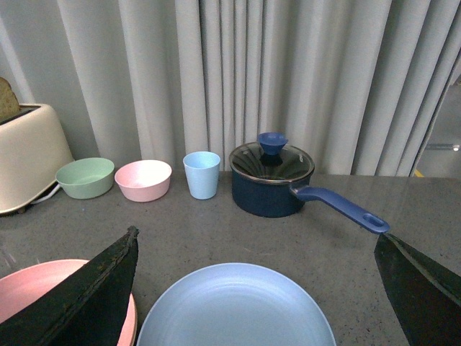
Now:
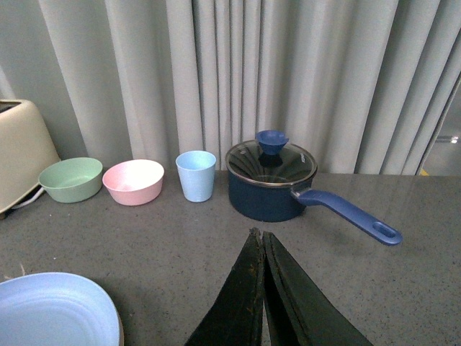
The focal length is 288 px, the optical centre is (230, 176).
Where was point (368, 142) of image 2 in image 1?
[364, 144]
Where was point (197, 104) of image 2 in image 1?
[202, 108]
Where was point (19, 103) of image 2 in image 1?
[39, 107]
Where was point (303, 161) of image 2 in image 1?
[301, 161]
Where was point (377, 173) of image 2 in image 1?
[372, 174]
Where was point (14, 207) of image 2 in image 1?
[32, 202]
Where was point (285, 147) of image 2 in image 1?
[284, 148]
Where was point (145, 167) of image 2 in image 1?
[154, 166]
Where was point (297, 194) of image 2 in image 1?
[296, 191]
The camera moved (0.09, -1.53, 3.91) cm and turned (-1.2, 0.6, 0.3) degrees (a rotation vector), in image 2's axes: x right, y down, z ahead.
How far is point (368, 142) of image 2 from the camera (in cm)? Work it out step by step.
Match in image 1: (364, 144)
Lens distortion: small
Without the rotation = (364, 144) rotated by (1.2, -0.6, -0.3) degrees = (361, 137)
Shift in x = 361 - 368 = -7 px, too small to triangulate
Depth by eye ≈ 64.2 cm
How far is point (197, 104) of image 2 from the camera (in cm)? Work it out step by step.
Match in image 1: (202, 108)
Lens distortion: small
Without the rotation = (202, 108) rotated by (1.2, -0.6, -0.3) degrees = (198, 102)
Shift in y = 102 - 104 = -2 px, too small to triangulate
Depth by eye ≈ 59.3 cm
